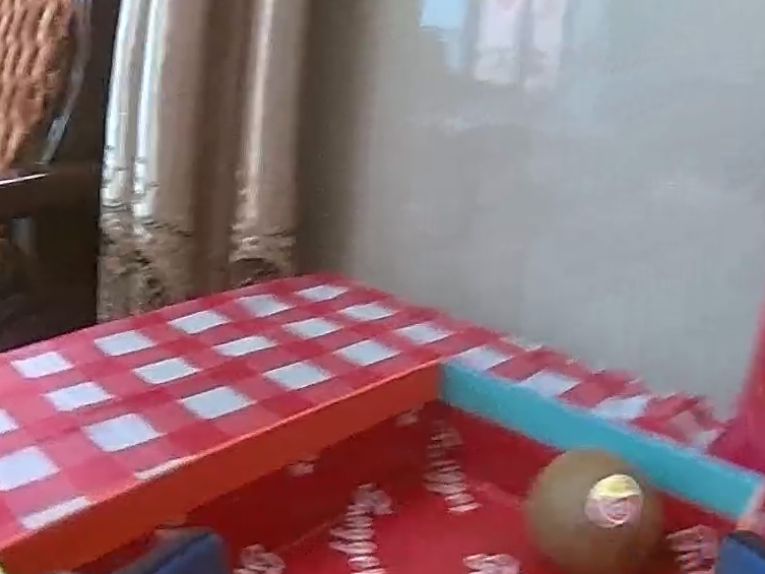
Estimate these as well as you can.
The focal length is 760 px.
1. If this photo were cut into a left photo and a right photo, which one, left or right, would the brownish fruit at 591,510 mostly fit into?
right
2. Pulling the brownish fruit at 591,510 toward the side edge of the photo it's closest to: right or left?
right
